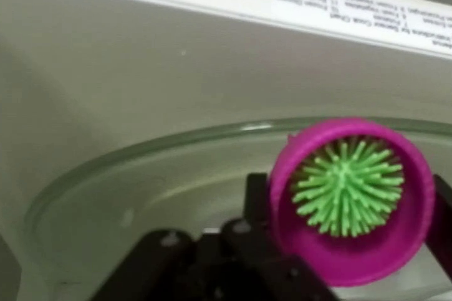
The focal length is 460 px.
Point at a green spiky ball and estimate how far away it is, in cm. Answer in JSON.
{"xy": [348, 181], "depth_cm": 15.8}
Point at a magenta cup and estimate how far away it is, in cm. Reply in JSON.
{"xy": [351, 262], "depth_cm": 16.8}
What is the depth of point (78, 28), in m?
0.170
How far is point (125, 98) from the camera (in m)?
0.203
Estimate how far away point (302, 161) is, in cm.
15.8
